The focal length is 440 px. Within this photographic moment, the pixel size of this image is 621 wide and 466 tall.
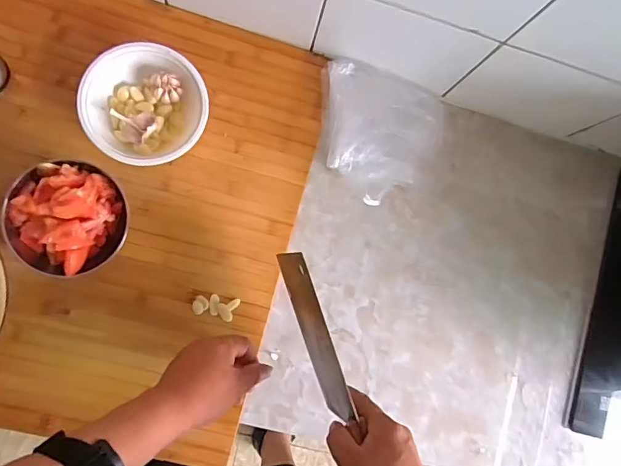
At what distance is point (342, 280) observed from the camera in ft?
2.023

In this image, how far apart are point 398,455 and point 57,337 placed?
1.435ft

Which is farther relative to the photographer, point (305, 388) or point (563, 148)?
point (563, 148)

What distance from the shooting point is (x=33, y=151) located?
573 millimetres

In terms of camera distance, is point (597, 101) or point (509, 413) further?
point (597, 101)

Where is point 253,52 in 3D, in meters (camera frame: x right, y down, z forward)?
(-0.079, -0.249, 0.611)

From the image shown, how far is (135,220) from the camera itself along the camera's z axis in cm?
56.6

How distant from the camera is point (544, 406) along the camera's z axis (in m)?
0.659

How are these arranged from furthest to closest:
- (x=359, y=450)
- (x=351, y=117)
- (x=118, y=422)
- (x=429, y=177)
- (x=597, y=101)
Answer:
(x=597, y=101)
(x=429, y=177)
(x=351, y=117)
(x=359, y=450)
(x=118, y=422)

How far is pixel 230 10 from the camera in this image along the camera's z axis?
2.000ft

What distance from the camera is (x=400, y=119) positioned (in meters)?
0.599

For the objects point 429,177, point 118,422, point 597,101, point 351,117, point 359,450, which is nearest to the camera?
point 118,422

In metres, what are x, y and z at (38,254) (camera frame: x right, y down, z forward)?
(-0.315, 0.025, 0.512)

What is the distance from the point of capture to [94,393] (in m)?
0.615

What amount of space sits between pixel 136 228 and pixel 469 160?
0.473 m

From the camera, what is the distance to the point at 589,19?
1.885 ft

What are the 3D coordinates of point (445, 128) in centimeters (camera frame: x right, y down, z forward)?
(19.3, -14.9, 63.4)

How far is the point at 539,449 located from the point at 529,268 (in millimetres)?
265

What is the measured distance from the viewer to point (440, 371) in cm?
63.0

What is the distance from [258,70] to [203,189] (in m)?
0.184

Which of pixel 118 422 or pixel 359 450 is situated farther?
pixel 359 450

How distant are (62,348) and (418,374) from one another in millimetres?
479

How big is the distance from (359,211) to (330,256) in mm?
75
